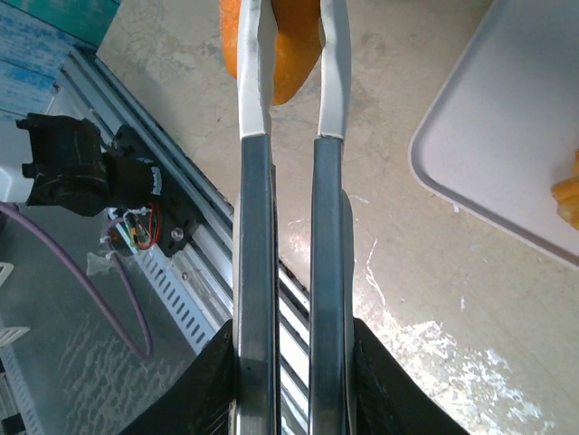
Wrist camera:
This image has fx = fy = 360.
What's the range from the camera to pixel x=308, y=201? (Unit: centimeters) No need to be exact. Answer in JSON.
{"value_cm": 34}

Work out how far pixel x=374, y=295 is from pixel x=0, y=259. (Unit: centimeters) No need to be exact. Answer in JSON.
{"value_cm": 69}

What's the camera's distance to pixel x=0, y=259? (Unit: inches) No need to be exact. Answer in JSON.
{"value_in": 25}

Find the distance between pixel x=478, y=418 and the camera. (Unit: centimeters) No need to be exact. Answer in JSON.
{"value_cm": 26}

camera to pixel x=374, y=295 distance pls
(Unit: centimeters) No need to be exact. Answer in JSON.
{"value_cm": 31}

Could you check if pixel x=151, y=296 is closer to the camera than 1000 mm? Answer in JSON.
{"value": true}

